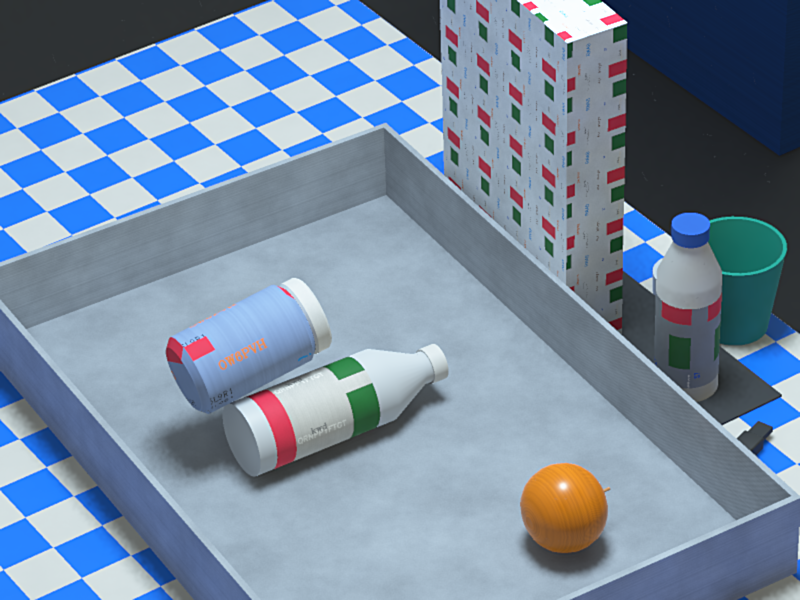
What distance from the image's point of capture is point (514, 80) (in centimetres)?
264.6

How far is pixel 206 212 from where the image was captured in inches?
110.80

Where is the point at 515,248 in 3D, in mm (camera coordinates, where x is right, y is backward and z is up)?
(95, -2729, 43)

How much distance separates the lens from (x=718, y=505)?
8.430ft

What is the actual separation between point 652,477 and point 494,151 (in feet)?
1.029

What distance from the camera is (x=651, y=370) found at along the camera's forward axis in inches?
102.07

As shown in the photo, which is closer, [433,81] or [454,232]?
[454,232]

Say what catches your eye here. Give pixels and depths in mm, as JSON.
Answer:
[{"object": "cup", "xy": [746, 275], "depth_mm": 2673}, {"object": "bottle", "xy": [327, 405], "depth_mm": 2599}]

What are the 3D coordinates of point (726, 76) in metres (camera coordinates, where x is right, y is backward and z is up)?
(0.407, -4.114, 0.278)

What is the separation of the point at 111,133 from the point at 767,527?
2.733 ft

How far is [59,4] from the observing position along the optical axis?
441.5 cm

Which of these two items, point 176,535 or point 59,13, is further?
point 59,13

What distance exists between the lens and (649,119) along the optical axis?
4.158 metres

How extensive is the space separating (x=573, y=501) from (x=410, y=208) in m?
0.474

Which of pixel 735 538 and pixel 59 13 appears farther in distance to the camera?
pixel 59 13

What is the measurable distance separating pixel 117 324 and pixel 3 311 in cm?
13.2

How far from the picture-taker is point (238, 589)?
2.408 metres

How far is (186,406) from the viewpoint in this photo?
8.811ft
